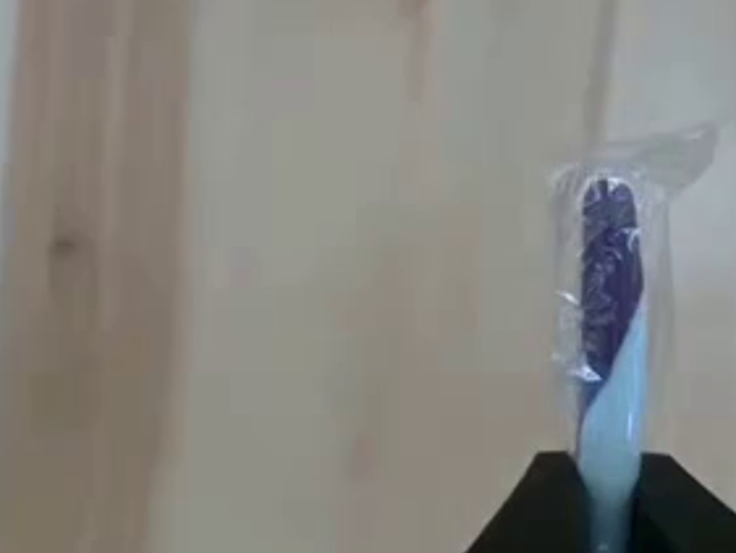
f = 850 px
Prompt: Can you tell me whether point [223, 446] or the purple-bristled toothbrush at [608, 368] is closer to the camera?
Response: purple-bristled toothbrush at [608, 368]

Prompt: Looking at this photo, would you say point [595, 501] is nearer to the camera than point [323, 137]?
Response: yes

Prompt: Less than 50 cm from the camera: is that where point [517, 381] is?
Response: yes

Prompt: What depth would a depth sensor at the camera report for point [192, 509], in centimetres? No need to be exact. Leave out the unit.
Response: 21

